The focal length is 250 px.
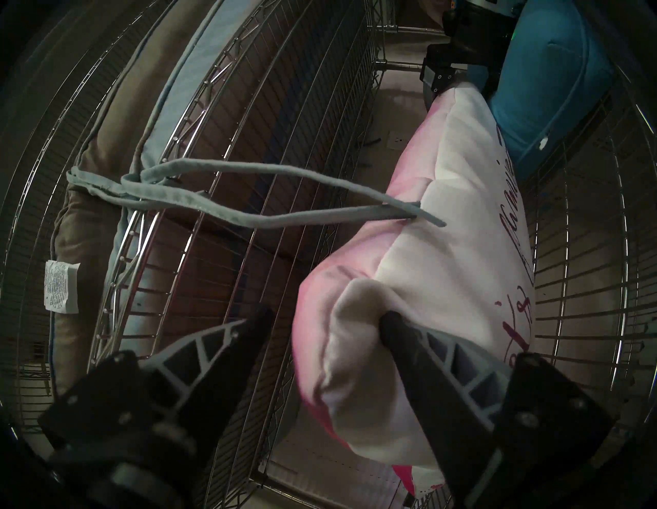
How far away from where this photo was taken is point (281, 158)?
1.118 feet

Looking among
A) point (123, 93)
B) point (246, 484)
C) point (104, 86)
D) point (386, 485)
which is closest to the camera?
point (123, 93)

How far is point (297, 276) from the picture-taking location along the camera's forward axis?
49.9 centimetres

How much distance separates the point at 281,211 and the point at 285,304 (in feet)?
0.608

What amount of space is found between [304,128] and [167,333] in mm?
334

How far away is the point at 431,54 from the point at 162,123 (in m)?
0.318

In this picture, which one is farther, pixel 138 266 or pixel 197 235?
pixel 197 235

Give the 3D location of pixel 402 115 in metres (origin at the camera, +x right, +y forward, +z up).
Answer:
(0.235, 0.752, 0.431)

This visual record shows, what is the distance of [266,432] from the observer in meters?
0.504

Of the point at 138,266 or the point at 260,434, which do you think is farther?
the point at 260,434

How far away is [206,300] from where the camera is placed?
26.2 centimetres

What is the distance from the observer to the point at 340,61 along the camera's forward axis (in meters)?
0.445

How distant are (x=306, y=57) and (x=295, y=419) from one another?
82.6 cm

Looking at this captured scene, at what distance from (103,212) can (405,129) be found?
30.33 inches

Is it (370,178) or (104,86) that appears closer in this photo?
(104,86)

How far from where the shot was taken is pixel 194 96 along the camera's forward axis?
0.191 meters

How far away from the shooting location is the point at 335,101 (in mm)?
473

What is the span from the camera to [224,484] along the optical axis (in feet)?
1.210

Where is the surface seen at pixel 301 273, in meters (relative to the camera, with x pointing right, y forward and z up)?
(-0.053, 0.516, -0.043)

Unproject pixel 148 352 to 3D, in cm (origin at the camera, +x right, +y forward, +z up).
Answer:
(-15.7, 19.7, -8.8)

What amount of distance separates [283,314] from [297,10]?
47.4 centimetres

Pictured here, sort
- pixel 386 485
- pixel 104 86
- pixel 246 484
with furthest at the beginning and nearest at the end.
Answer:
pixel 386 485
pixel 246 484
pixel 104 86

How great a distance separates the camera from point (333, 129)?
49.9 centimetres
